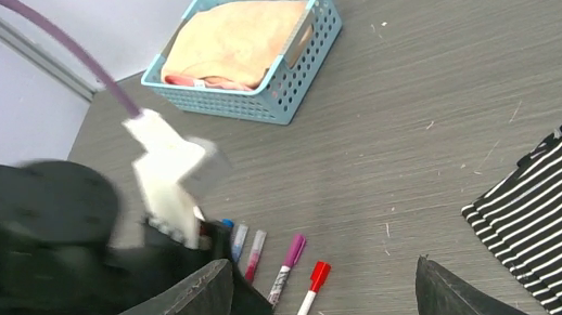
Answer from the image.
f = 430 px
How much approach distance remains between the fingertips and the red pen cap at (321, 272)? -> 16.6 centimetres
